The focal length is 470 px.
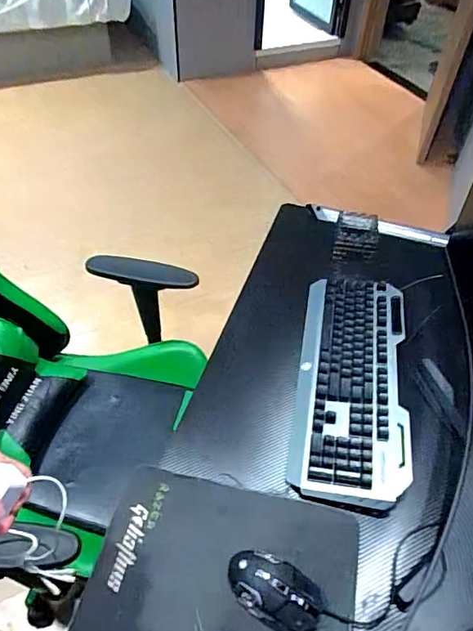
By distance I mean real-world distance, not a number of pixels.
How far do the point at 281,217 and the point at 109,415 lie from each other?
24.77 inches

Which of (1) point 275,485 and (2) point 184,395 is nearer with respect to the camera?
(1) point 275,485

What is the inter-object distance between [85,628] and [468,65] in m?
2.54

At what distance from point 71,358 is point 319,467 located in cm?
73.0

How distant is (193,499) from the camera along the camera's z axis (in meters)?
0.67

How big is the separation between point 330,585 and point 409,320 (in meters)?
0.49

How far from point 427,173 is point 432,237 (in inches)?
64.49

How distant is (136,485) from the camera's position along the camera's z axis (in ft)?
3.29

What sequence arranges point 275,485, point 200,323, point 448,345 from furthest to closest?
point 200,323
point 448,345
point 275,485

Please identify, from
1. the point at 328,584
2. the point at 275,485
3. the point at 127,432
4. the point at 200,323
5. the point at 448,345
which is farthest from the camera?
the point at 200,323

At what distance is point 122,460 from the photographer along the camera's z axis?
103.4 cm

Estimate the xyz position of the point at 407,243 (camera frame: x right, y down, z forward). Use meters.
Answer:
(0.371, -0.155, 1.021)

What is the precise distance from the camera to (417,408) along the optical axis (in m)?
0.81

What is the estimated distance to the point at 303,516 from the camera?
2.178 feet

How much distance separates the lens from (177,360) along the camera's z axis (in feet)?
3.76

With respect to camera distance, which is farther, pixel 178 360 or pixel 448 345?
pixel 178 360

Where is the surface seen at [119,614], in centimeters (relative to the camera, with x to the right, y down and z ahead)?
(-14.6, 37.3, 57.7)

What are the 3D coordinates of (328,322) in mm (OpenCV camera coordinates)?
(172, 13, 871)

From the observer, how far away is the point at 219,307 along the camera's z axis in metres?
1.87

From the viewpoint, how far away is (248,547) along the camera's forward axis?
63.5 cm

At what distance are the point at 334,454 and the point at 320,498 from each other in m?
0.07

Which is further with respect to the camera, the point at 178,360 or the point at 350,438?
the point at 178,360

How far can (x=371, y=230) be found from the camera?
103.4 centimetres
